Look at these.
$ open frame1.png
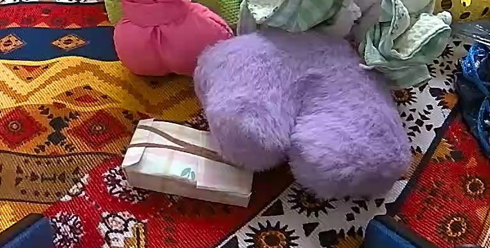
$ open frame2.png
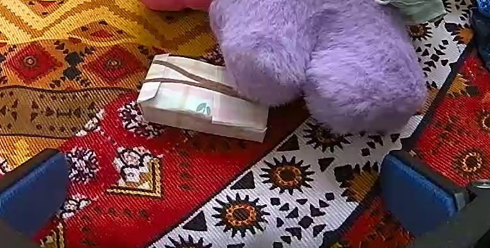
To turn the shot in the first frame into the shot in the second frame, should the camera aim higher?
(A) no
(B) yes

(A) no

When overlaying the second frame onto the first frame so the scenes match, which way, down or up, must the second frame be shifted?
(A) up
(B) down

(B) down

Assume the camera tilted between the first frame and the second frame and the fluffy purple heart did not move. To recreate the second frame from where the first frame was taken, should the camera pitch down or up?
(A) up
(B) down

(B) down

